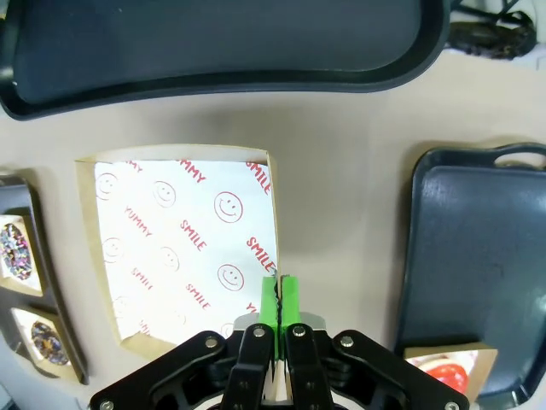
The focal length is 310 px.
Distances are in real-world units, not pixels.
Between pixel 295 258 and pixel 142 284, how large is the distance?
0.17 m

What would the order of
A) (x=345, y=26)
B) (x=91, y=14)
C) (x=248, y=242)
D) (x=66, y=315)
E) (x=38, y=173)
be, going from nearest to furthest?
(x=248, y=242), (x=345, y=26), (x=91, y=14), (x=38, y=173), (x=66, y=315)

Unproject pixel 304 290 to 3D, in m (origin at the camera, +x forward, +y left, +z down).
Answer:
(0.338, -0.034, 0.089)

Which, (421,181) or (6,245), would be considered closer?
(421,181)

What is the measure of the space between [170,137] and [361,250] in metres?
0.24

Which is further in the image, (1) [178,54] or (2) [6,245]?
(2) [6,245]

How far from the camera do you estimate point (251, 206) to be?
0.17 metres

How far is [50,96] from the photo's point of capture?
1.069 feet

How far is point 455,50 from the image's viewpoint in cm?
24.9

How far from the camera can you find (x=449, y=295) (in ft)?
1.01

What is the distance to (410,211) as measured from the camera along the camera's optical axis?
278 millimetres

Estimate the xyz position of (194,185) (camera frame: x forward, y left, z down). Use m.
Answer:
(0.174, 0.045, -0.015)

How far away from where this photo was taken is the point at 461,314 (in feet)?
1.03

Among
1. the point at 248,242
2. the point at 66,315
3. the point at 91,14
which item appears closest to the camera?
the point at 248,242

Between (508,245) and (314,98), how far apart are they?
0.28 metres

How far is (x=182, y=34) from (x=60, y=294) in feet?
1.39

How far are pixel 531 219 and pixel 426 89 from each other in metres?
0.20

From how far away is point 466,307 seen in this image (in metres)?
0.31

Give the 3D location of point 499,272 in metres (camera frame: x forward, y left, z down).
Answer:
(0.293, -0.267, 0.072)

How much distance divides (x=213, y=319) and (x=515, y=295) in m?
0.36

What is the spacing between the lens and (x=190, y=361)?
8.8 centimetres

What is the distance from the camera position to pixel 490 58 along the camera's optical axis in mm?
243

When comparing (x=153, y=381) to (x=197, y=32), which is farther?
(x=197, y=32)
